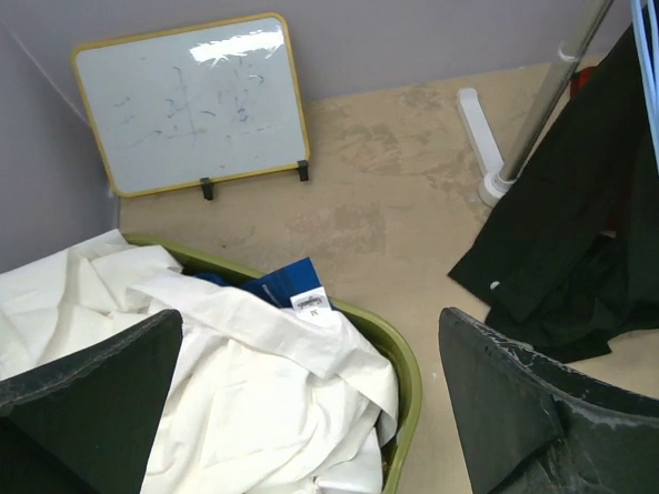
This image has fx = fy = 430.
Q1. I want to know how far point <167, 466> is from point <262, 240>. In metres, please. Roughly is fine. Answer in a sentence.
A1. Taking depth into account, point <167, 466> and point <262, 240> are 0.34 metres apart.

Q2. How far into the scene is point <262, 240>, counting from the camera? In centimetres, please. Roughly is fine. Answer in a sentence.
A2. Along the camera's viewing axis, point <262, 240> is 63 centimetres out.

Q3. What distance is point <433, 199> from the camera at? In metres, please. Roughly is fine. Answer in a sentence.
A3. The z-distance from the camera to point <433, 199> is 0.64 metres.

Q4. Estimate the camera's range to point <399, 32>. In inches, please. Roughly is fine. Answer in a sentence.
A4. Seen from the camera, point <399, 32> lies at a depth of 25 inches.

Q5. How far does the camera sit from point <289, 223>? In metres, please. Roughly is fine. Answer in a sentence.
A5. Point <289, 223> appears at a camera distance of 0.64 metres.

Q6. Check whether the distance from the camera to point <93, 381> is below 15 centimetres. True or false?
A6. true

